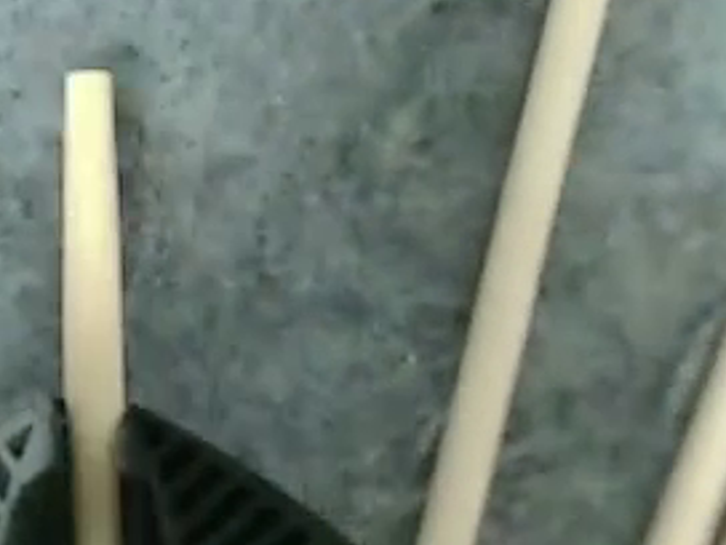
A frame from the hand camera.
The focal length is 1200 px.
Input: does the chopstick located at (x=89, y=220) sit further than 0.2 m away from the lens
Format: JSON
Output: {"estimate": false}
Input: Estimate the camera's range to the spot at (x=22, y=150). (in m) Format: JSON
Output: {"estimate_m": 0.121}
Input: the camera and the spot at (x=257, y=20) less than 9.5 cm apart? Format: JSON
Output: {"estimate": false}
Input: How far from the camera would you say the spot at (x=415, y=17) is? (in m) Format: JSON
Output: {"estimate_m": 0.133}
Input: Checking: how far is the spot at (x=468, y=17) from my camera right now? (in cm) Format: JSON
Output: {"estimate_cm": 13.4}
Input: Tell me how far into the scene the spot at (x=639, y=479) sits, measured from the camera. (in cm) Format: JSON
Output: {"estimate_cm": 14.1}
